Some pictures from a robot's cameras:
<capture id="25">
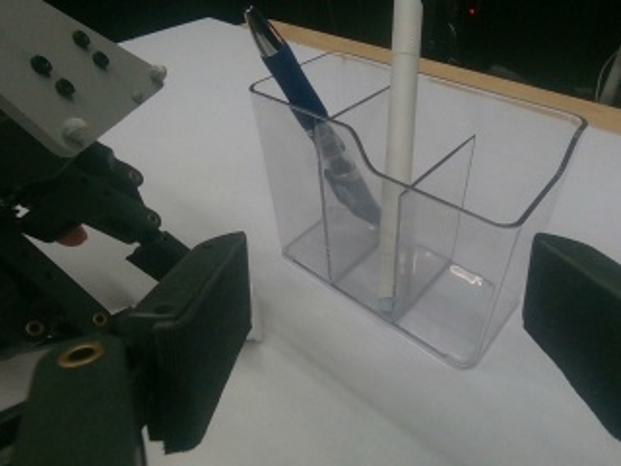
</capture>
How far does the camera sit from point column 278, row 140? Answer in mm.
192
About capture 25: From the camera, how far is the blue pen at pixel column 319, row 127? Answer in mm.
165
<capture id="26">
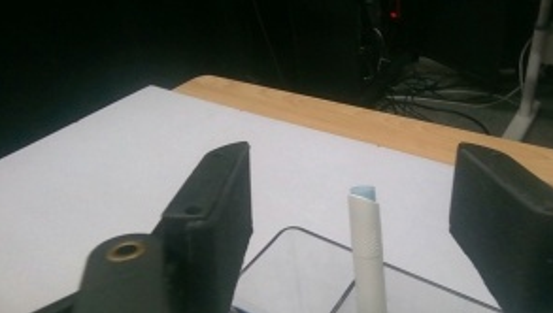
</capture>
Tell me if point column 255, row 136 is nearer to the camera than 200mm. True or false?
false
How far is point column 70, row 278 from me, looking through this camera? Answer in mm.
339
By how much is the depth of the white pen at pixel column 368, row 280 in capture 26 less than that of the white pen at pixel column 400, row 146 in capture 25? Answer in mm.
26
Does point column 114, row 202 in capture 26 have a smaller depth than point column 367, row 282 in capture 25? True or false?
false
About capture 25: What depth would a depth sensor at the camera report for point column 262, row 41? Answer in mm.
148
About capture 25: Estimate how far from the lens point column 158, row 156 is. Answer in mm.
351
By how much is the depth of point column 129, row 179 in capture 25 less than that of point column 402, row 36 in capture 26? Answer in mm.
1835
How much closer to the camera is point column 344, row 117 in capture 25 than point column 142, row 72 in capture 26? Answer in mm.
1014
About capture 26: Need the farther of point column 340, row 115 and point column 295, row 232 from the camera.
point column 340, row 115
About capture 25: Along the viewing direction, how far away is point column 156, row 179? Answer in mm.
326
